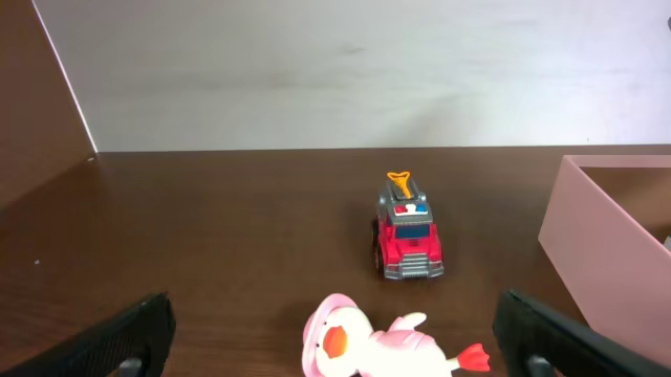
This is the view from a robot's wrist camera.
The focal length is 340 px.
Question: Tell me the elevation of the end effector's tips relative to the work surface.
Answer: I'd estimate 17 cm.

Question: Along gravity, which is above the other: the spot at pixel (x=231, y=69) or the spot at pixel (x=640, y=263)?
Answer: It's the spot at pixel (x=231, y=69).

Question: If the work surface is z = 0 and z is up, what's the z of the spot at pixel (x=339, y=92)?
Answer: It's 10 cm up.

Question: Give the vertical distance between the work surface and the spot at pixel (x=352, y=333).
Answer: Its height is 5 cm.

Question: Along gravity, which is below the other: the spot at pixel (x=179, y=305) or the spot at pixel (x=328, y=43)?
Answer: It's the spot at pixel (x=179, y=305).

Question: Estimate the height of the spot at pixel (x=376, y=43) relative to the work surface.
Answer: Its height is 18 cm.

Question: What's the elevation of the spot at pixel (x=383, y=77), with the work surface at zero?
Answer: It's 13 cm up.

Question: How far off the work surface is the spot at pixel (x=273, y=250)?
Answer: It's 0 cm up.

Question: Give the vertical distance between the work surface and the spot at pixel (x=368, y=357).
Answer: It's 4 cm up.

